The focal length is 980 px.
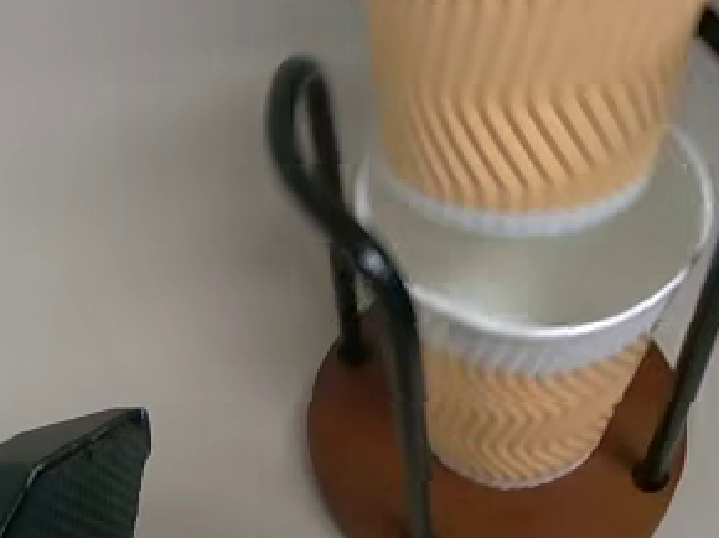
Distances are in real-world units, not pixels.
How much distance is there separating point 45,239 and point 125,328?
5.2cm

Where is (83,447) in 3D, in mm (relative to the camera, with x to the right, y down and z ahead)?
(-25, 16, 87)

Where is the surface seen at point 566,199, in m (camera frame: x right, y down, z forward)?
(0.037, -0.012, 0.177)

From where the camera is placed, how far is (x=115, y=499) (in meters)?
0.093

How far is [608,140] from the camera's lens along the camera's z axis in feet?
0.553

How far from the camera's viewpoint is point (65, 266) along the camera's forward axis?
0.335 m

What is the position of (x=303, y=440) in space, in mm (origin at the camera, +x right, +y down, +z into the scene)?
(-16, 51, 285)

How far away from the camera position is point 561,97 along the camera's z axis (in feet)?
0.523

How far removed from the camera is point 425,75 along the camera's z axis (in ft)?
0.542

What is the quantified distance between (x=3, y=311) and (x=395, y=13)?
21.5 centimetres

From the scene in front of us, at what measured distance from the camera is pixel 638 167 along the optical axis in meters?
0.179

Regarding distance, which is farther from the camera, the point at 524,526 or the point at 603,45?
the point at 524,526

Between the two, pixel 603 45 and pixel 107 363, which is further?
pixel 107 363

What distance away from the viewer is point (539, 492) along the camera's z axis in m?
0.257

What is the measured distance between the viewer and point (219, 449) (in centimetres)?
28.6

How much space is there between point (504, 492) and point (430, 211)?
101mm

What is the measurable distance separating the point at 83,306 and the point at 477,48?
0.678 feet

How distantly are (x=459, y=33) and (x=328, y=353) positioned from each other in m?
0.161

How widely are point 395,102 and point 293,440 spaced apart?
0.446 ft

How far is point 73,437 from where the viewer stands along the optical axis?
8.8cm
